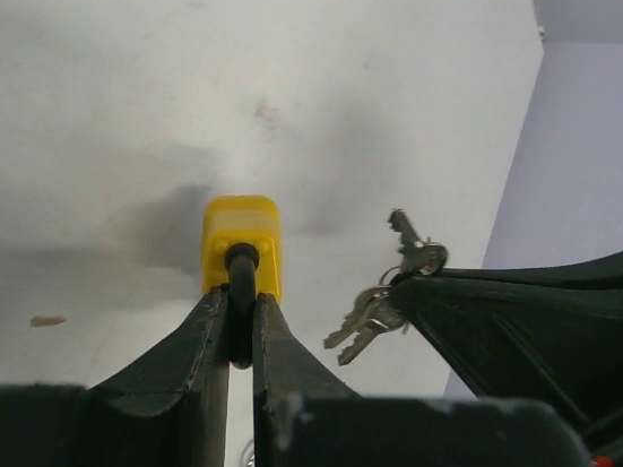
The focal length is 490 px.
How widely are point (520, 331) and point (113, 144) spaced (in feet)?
0.51

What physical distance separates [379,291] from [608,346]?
0.257 feet

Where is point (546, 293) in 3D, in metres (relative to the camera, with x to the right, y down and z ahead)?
(0.081, 0.021, 0.178)

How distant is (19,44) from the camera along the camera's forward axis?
4.96 inches

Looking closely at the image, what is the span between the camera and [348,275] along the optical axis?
35.5cm

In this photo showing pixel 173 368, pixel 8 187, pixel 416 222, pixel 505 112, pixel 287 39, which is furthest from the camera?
pixel 505 112

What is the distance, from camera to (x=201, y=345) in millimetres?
96

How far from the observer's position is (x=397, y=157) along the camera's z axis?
0.38m

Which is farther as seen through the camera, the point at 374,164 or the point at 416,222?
the point at 416,222

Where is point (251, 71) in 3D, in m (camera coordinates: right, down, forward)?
(-0.026, -0.070, 0.211)

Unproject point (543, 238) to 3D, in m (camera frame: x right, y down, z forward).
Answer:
(0.348, 0.008, 0.779)

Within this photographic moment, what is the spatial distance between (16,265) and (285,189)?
0.469 ft

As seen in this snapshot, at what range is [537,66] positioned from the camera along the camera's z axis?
2.420 ft

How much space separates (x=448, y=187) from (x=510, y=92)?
213mm

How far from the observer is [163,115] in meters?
0.17

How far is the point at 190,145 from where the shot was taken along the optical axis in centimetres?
19.1

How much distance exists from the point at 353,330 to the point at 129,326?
8.9 centimetres

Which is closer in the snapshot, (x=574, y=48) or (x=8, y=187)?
(x=8, y=187)

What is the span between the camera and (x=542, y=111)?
79.4 cm

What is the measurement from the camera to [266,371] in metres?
0.08

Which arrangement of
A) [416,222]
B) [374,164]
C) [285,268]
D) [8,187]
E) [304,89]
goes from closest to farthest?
[8,187] → [304,89] → [285,268] → [374,164] → [416,222]

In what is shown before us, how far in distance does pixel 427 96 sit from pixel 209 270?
0.30 meters

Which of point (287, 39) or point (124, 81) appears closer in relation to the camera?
point (124, 81)
